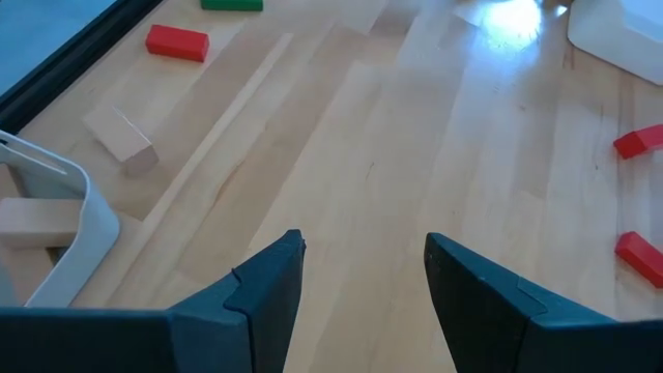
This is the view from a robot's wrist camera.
distance from camera to the spot at (373,326): 302 mm.
distance from camera to the spot at (632,156): 446 mm.
distance from camera to the spot at (280,51): 413 mm.
